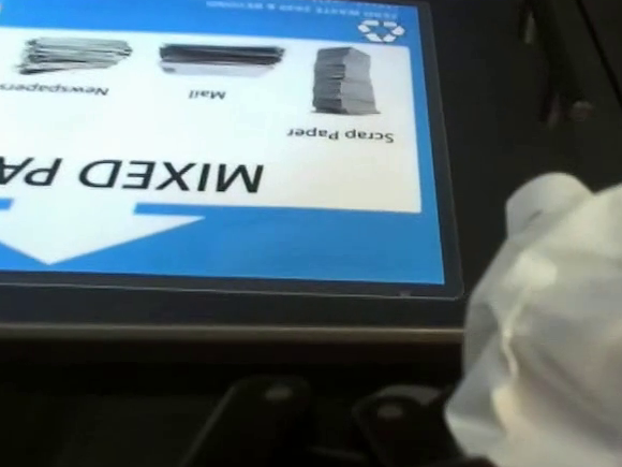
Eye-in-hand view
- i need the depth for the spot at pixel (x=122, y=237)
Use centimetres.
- 29 centimetres, roughly.
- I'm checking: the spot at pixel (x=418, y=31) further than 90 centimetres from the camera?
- No.
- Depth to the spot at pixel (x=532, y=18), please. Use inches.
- The depth is 16 inches.
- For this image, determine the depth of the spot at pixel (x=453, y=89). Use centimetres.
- It's roughly 37 centimetres from the lens.
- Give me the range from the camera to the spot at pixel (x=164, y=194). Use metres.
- It's 0.31 metres away.
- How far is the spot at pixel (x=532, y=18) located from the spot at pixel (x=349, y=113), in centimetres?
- It's about 12 centimetres.
